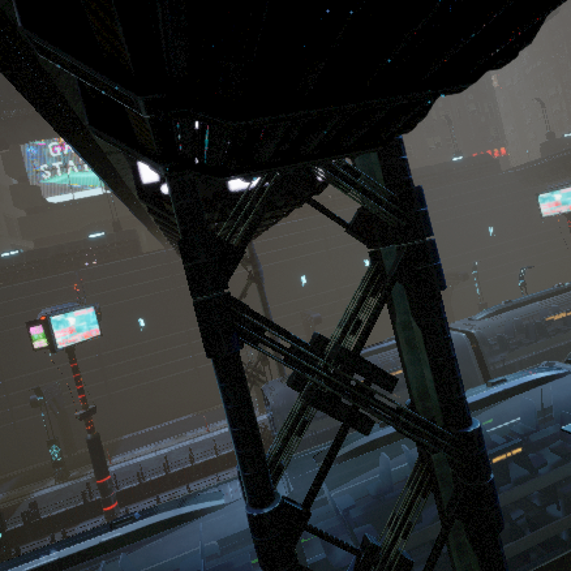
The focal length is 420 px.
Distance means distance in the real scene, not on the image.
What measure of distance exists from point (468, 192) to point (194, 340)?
26.0 m

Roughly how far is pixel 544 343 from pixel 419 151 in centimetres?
3503

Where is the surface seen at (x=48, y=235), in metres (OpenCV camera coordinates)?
(-22.02, -4.80, 39.27)

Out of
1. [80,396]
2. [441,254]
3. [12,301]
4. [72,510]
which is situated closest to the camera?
[80,396]

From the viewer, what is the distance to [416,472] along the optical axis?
6274mm

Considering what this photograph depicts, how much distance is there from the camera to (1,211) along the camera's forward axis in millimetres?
44227

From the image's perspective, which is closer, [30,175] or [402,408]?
[402,408]

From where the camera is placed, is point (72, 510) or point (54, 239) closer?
point (72, 510)

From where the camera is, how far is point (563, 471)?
8.79 meters

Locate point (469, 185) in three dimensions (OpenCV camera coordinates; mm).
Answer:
(16123, -8780, 35522)

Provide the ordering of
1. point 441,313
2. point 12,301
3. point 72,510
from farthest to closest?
point 12,301
point 72,510
point 441,313

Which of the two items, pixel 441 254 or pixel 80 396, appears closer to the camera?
pixel 80 396

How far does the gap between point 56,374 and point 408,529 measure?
28726 mm

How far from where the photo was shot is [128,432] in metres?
30.2

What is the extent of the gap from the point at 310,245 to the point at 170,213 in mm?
26475

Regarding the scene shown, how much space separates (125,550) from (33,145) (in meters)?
35.5

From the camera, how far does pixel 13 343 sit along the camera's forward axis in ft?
93.9

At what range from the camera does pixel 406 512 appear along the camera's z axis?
6199mm

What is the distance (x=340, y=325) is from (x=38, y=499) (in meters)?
24.5

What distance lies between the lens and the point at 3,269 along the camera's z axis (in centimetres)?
2883

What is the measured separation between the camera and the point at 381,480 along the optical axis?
1000 centimetres

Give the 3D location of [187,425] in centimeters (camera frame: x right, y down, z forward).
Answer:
(-653, 925, 2865)

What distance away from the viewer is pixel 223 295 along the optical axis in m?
4.46
